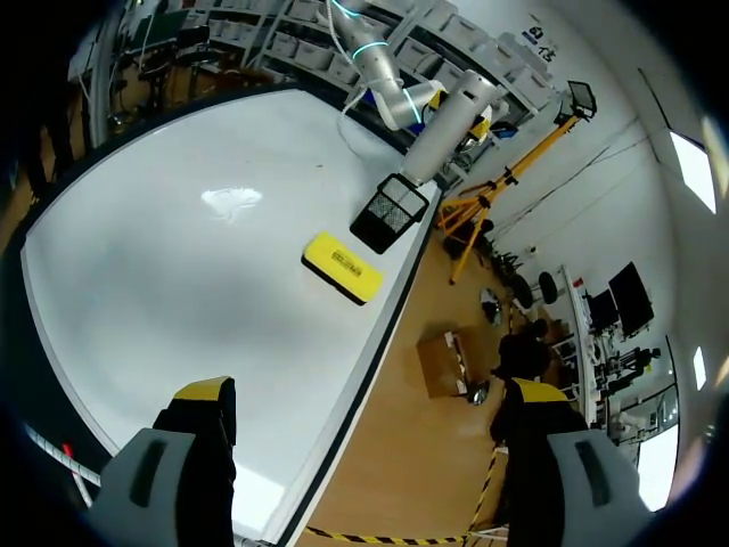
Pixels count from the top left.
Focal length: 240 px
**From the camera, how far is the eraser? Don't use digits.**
Thirty-two centimetres

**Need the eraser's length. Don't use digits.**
Eleven centimetres

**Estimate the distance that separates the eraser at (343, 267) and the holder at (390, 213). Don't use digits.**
Eleven centimetres

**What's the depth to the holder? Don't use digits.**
Thirty-four centimetres

